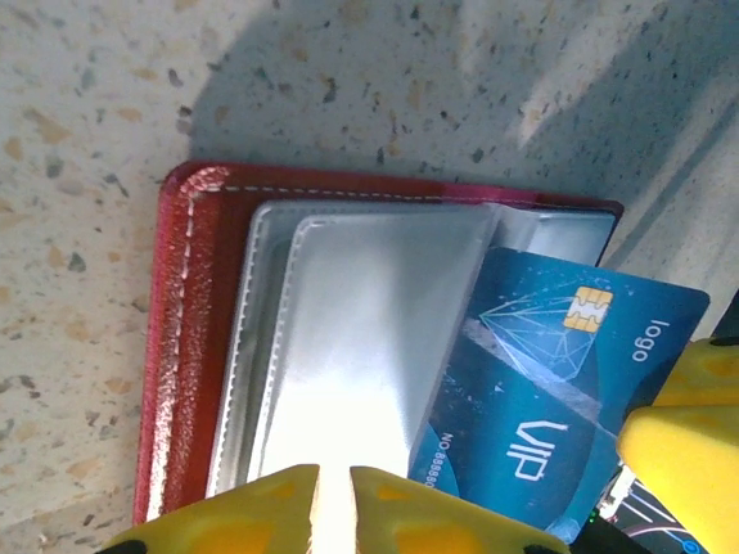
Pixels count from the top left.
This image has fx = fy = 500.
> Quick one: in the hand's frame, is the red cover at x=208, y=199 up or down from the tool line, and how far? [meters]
up by 0.056 meters
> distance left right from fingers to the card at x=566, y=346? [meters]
right by 0.057 meters
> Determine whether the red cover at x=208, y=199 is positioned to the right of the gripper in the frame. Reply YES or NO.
NO
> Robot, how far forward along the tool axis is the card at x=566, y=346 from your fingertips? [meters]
approximately 0.039 meters
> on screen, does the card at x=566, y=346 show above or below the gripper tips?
above
